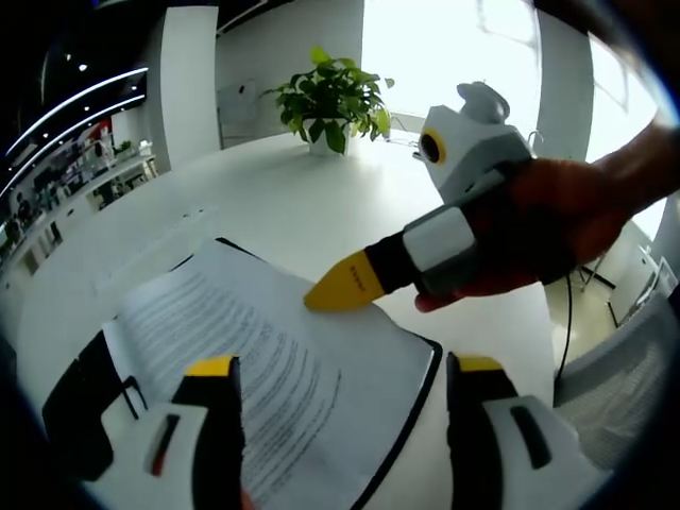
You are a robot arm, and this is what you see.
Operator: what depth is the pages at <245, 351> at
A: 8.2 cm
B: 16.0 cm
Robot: B
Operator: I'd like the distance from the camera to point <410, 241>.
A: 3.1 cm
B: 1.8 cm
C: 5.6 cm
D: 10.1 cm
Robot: D
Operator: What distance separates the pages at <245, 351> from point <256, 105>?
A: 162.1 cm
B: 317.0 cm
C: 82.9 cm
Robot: B
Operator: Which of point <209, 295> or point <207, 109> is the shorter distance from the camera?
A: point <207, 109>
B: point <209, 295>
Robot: B
